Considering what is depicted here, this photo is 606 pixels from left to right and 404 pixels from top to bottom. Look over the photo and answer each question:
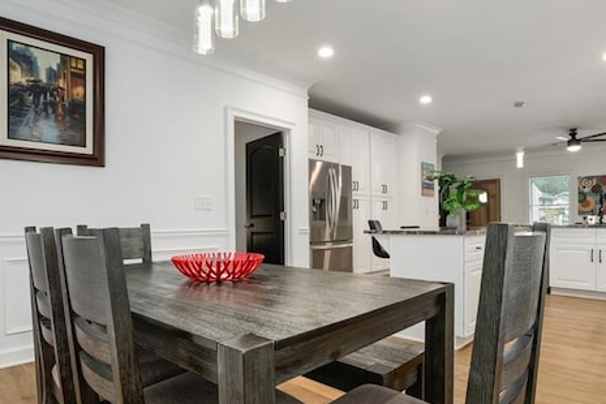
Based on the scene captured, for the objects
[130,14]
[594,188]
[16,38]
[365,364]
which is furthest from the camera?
[594,188]

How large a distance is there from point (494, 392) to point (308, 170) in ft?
13.2

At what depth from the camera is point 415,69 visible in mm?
4148

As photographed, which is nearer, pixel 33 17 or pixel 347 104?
pixel 33 17

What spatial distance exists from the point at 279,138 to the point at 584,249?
3.80 metres

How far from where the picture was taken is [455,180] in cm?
304

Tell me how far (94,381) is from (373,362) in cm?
80

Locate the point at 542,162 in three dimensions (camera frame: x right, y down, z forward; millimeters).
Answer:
(5337, -867, 8440)

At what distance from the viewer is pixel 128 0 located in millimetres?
2836

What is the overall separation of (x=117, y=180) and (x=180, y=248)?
74 cm

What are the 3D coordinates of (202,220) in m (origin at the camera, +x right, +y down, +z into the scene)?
(-0.90, 0.18, 3.44)

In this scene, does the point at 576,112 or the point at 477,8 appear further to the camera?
the point at 576,112

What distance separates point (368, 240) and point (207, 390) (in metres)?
4.68

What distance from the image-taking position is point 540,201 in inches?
336

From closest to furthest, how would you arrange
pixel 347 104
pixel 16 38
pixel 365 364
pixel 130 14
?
pixel 365 364 → pixel 16 38 → pixel 130 14 → pixel 347 104

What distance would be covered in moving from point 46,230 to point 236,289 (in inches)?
21.8

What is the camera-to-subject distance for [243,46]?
355 centimetres

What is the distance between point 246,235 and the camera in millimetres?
4988

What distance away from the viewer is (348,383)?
1.24 metres

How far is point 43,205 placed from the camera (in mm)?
2608

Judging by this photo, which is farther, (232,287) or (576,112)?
(576,112)

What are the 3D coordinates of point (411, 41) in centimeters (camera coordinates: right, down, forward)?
(97, -144, 349)

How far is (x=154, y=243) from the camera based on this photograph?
3.10 m
